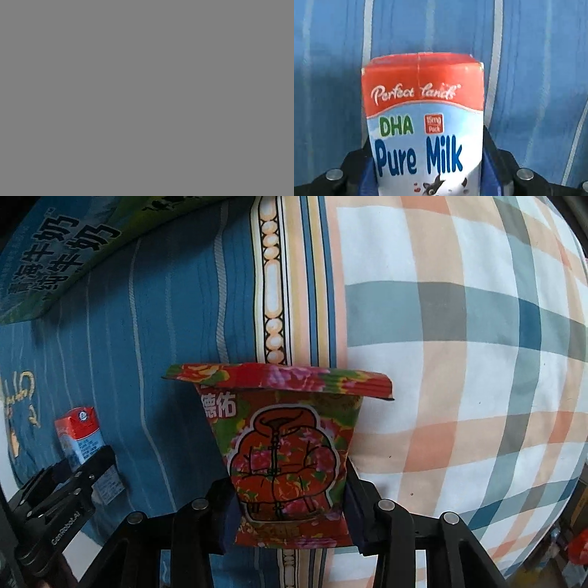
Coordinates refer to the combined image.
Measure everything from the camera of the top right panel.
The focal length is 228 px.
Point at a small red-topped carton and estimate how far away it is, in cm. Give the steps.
Pixel: (424, 137)
Endpoints: (369, 142), (482, 140)
Size in pixels = sqrt((482 - 369)^2 + (142 - 140)^2) = 113 px
Actual size ≈ 4.5 cm
Depth = focal length * actual size / size in pixels = 228 * 4.5 / 113 = 9.1 cm
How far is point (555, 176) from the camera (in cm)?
12.4
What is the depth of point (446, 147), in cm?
8.7
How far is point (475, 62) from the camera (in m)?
0.09
